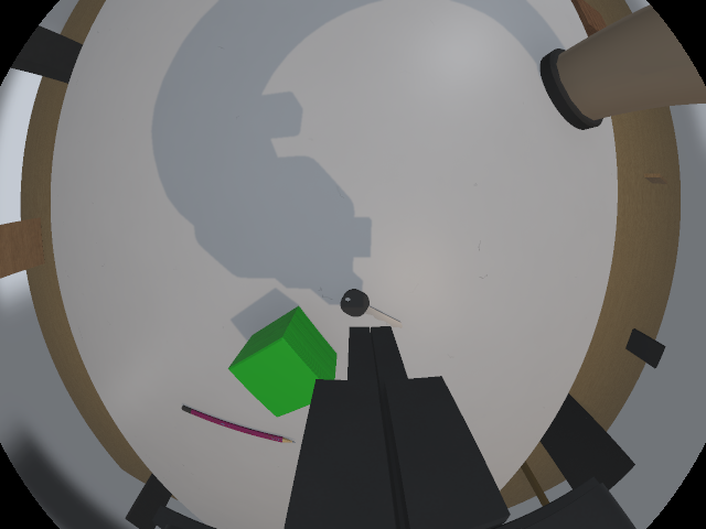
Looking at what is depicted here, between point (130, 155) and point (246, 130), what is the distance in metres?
0.135

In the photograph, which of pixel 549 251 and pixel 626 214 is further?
pixel 626 214

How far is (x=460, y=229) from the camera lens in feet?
0.565

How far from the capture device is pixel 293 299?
0.601ft

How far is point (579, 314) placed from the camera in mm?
192

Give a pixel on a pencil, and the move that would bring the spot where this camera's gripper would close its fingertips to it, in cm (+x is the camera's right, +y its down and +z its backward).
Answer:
(235,425), offset (-14.2, 13.8, -7.3)

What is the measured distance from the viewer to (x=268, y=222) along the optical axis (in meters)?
0.170

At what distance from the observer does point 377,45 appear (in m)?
0.139

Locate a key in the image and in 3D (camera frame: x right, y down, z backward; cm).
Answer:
(363, 306), at (0.8, 3.2, -18.1)

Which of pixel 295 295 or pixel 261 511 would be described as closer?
pixel 295 295

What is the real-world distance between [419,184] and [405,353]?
13.5cm

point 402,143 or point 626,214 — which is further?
point 626,214

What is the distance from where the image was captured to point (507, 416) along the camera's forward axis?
221 mm

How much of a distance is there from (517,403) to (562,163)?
0.270 meters

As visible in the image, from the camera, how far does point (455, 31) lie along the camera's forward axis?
13.2 cm

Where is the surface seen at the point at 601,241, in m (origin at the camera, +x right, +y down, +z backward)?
(0.279, -0.025, -0.174)

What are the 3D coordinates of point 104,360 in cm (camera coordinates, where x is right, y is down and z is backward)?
(-36.4, 14.1, -20.6)

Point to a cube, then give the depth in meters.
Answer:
[285, 363], 0.138 meters

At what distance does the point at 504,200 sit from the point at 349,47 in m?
0.173

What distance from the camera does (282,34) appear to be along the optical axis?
134 mm
